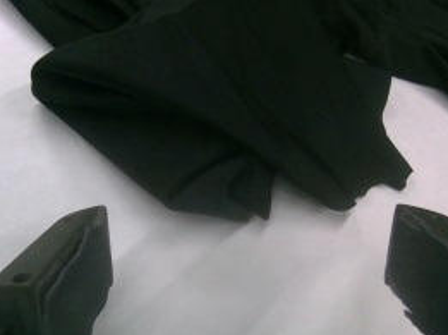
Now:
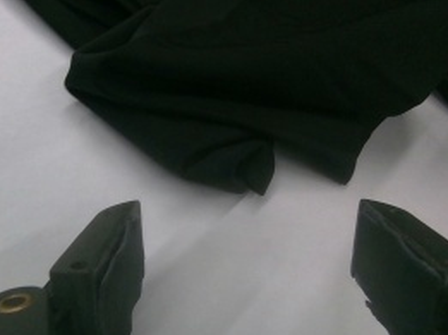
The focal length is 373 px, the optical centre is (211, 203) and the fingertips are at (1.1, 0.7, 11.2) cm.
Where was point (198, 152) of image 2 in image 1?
[185, 178]
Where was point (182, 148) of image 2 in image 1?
[167, 174]
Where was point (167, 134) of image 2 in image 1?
[153, 153]
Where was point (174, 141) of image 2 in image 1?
[161, 161]
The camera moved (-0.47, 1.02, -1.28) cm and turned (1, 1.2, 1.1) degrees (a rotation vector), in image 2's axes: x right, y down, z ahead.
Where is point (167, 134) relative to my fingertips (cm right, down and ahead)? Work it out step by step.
Same point in image 1: (153, 153)
Lens distortion: small
Without the rotation = (153, 153) rotated by (-1, -1.2, -1.1) degrees = (144, 161)
Parallax in y = 161 − 134 = 27 px
Pixels from centre = 161 − 203 = -42 px
Depth = (focal length × move down − pixels from centre × move ahead) / parallax = (373 × 1.02 − (-42) × (-1.28)) / 27 = (380.46 − 53.76) / 27 = 326.7 / 27 = 12.1 cm
Right of the camera = (x − centre x) × depth / focal length = (167 − 211) × 12.1 / 373 = -1.4 cm
Down from the camera = (y − centre y) × depth / focal length = (134 − 203) × 12.1 / 373 = -2.2 cm
Offset = (right, down, depth) − fingertips = (-1.4, -2.2, 12.1) − (1.1, 0.7, 11.2) = (-2.5, -2.9, 0.9) cm
Would the fingertips close on that exact spot? no
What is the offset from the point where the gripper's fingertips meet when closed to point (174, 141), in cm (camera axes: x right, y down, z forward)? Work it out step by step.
Same point in image 1: (161, 161)
Lens distortion: small
Without the rotation = (161, 161) rotated by (-1, -1.2, -1.1) degrees = (152, 169)
Parallax in y = 169 − 141 = 28 px
Pixels from centre = 169 − 203 = -34 px
Depth = (focal length × move down − pixels from centre × move ahead) / parallax = (373 × 1.02 − (-34) × (-1.28)) / 28 = (380.46 − 43.52) / 28 = 336.94 / 28 = 12.0 cm
Right of the camera = (x − centre x) × depth / focal length = (174 − 211) × 12.0 / 373 = -1.2 cm
Down from the camera = (y − centre y) × depth / focal length = (141 − 203) × 12.0 / 373 = -2.0 cm
Offset = (right, down, depth) − fingertips = (-1.2, -2.0, 12.0) − (1.1, 0.7, 11.2) = (-2.3, -2.7, 0.8) cm
Would the fingertips close on that exact spot? no
